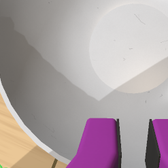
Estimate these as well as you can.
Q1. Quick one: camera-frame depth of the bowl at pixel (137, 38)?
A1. 225 mm

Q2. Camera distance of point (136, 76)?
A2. 224 mm

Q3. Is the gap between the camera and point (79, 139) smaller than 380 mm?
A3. yes

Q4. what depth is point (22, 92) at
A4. 199 mm

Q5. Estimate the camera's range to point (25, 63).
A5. 210 mm

